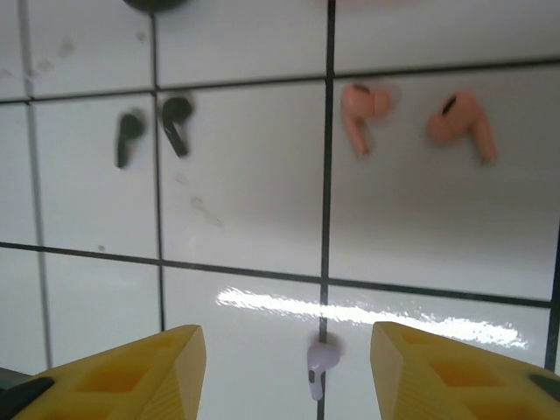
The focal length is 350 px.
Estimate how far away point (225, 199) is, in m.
0.19
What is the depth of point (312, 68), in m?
0.17
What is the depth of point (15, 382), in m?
0.26
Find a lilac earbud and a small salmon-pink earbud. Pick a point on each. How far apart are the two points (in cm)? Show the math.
Lilac earbud: at (324, 356), depth ≈ 17.5 cm
Small salmon-pink earbud: at (461, 115), depth ≈ 13.8 cm
Difference in the image plane ≈ 12.3 cm
Depth difference = 17.5 − 13.8 = 3.7 cm
Total distance = √(difference in the image plane² + depth difference²) = √(12.3² + 3.7²) = 12.8 cm
